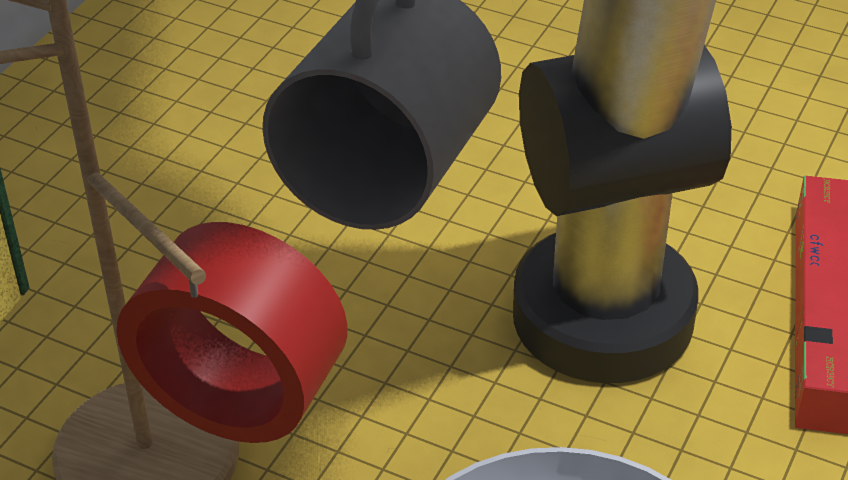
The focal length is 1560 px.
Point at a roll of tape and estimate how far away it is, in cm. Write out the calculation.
Position in the image: (254, 303)
Endpoints: (152, 270), (316, 393)
Span in the image = √((316 - 152)² + (393 - 270)²) = 205 px
Physical span ≈ 9.3 cm
Depth = focal length × physical span / span in the image = 1560 × 9.3 / 205 = 70.8 cm
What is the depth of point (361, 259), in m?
1.050
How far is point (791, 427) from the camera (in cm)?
94.0
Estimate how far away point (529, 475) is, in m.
0.847
